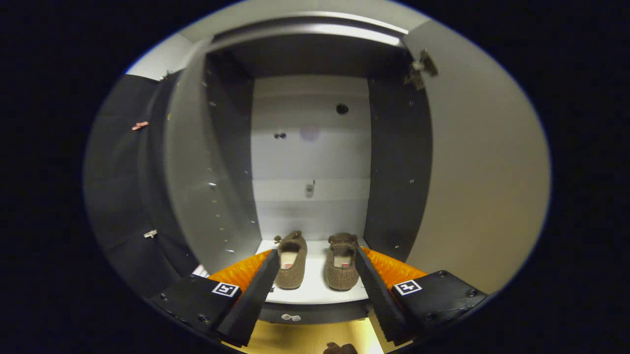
Which has the larger distance to the camera, the point at <390, 131> or the white bottom shelf at <315, 292>? Reply in plain English.
Between the point at <390, 131> and the white bottom shelf at <315, 292>, the object deeper in the scene is the point at <390, 131>.

In the actual world, the point at <231, 198> is how far from the white bottom shelf at <315, 292>, in meters? Reply in plain English.
The actual distance between the point at <231, 198> and the white bottom shelf at <315, 292> is close to 0.298 m.

Guess how far the point at <440, 167> is from the lens. Measure in meters. Reply in plain English.
The distance from the camera to the point at <440, 167> is 0.181 m.

Work out how far the point at <445, 127> is from the camera's viewpoint. Measure in meters. Reply in plain English.
From the lens, the point at <445, 127> is about 0.157 m away.

Find which of the point at <295, 232> and the point at <207, 197> lies farther from the camera. Reply in plain English.
Of the pair the point at <295, 232> and the point at <207, 197>, the one farther out is the point at <295, 232>.

which is deeper the point at <231, 198> or the point at <446, 186>
Reply in plain English.
Of the two, the point at <231, 198> and the point at <446, 186>, the farther is the point at <231, 198>.

